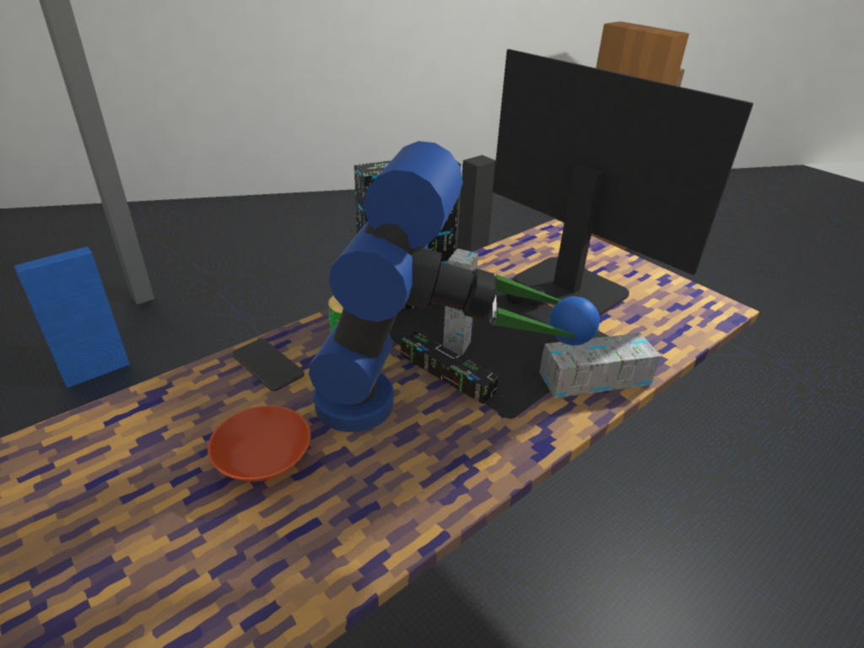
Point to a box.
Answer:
[449, 366]

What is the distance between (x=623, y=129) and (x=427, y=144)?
50.9 cm

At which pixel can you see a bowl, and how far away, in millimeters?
(259, 443), 912 millimeters

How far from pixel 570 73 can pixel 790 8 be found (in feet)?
12.349

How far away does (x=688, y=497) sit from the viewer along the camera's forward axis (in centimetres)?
191.0

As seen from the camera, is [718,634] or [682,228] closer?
[682,228]

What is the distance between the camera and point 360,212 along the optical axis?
43.09 inches

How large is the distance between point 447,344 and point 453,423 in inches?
7.45

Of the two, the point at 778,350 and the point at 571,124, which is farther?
the point at 778,350

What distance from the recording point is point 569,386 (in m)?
1.013

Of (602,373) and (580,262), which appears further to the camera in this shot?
(580,262)

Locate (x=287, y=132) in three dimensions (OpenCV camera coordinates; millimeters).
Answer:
(-882, -1165, 3578)

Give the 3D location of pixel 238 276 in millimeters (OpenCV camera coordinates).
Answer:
(-967, -238, 2932)

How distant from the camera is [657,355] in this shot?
3.356 ft

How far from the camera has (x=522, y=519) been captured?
1.819 meters

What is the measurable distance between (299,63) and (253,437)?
3009 mm

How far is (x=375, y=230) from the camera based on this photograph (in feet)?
2.389

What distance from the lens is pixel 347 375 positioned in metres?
0.882

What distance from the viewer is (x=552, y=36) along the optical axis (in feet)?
11.819
